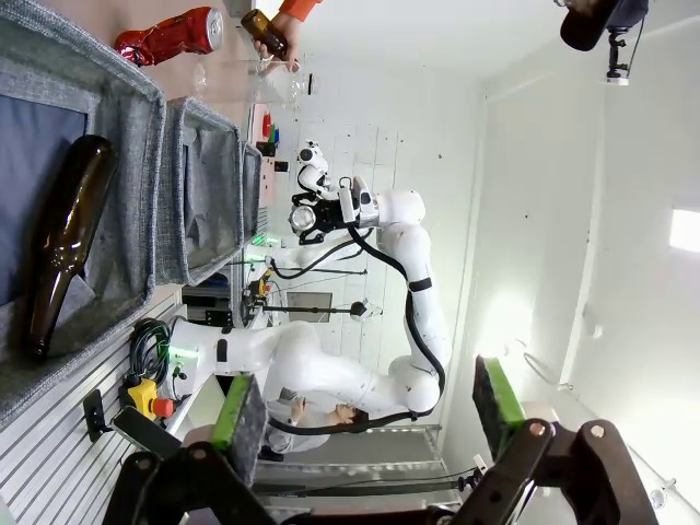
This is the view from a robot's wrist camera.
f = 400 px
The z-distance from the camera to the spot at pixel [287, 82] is 0.63 m.
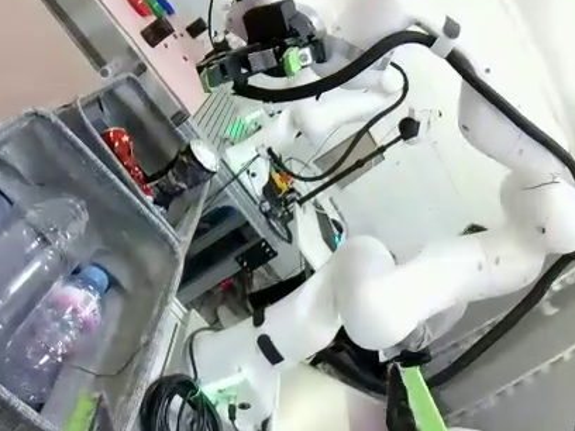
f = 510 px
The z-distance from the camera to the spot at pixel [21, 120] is 0.41 m.
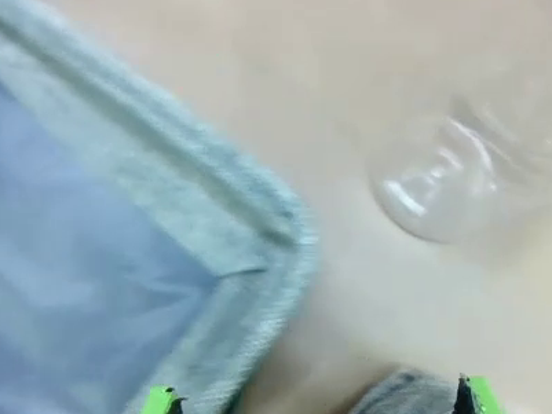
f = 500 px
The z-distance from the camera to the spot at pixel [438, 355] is 0.26 m.
